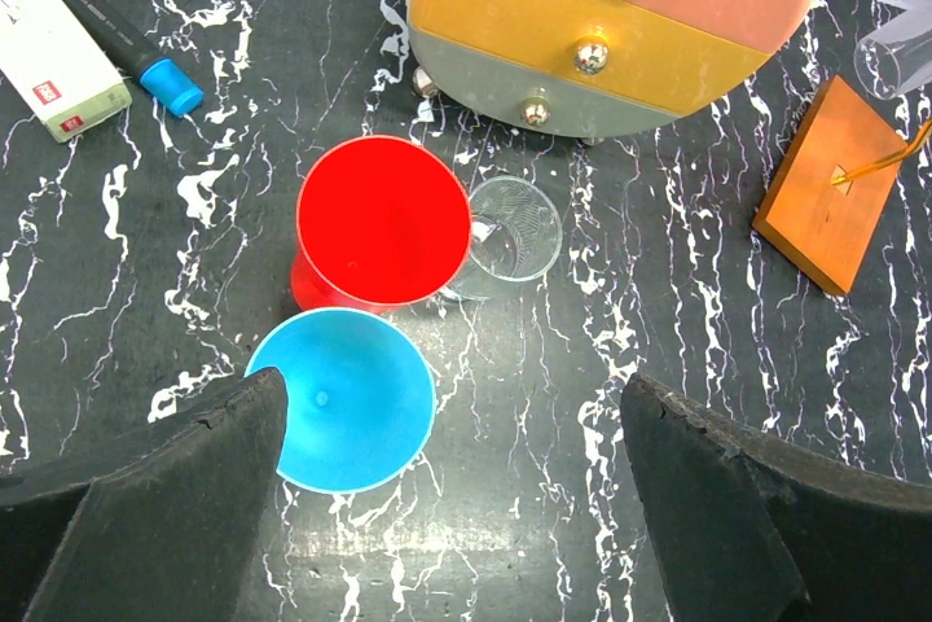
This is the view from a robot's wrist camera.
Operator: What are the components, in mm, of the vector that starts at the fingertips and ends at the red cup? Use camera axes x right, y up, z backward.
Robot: (-42, 78, -162)
